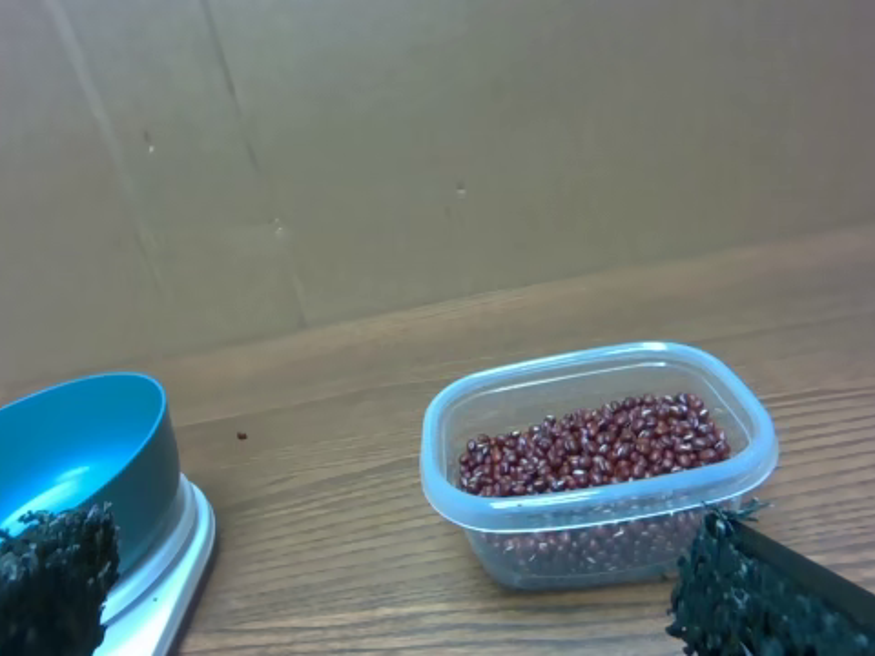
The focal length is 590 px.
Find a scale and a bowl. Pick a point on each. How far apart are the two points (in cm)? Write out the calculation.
Scale: pixel (152, 593), depth: about 31.4 cm
Bowl: pixel (589, 536), depth: about 25.4 cm
Gap across the image: about 22.1 cm
Depth gap = 31.4 - 25.4 = 6.0 cm
Straight-line distance = sqrt(gap across the image^2 + depth gap^2) = sqrt(22.1^2 + 6.0^2) = 22.9 cm
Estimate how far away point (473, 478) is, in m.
0.315
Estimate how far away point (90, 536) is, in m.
0.087
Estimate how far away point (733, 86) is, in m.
0.528
